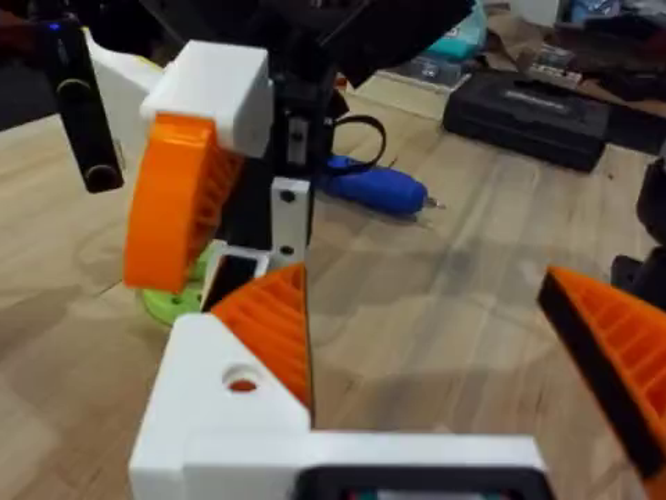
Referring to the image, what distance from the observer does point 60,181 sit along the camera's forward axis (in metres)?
0.53

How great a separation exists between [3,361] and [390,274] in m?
0.32

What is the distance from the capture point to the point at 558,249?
1.870 ft

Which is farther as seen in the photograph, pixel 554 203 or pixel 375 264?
pixel 554 203

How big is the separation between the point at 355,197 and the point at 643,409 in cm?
46.9

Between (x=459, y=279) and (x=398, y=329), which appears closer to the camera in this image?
(x=398, y=329)

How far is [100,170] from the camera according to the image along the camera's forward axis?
0.34 meters

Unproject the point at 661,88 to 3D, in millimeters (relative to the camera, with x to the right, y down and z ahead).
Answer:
(916, -452, 1468)

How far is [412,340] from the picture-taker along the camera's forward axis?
1.357 ft

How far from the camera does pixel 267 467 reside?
8.7cm

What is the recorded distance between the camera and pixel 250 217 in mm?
255

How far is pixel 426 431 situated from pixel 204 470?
283 mm

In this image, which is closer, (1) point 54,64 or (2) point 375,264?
(1) point 54,64

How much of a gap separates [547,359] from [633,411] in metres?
0.32

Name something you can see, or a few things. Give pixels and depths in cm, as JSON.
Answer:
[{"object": "screwdriver", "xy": [373, 184], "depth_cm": 55.7}, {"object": "black case", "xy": [533, 113], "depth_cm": 78.4}]

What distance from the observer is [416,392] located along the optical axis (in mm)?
370

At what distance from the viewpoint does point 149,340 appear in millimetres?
367

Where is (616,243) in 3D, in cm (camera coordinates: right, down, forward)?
(32.7, -0.7, 60.2)
